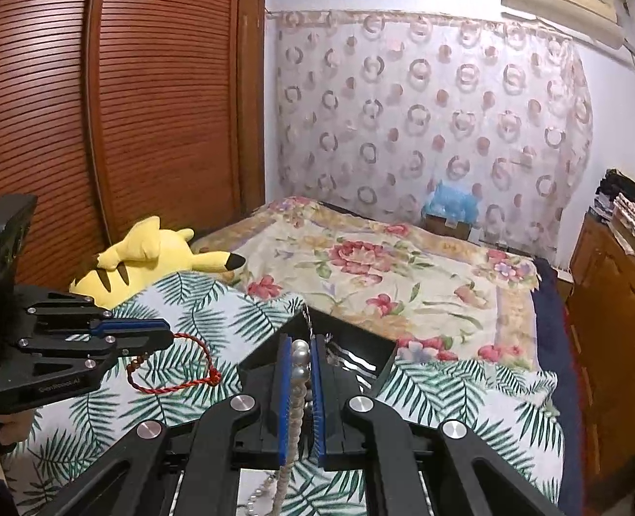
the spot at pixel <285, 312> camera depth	44.7 centimeters
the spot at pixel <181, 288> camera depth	49.1 centimeters
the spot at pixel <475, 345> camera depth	75.2 centimeters
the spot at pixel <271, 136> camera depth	229.2 centimeters
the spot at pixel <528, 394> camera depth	55.2 centimeters
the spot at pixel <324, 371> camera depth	9.5 centimeters
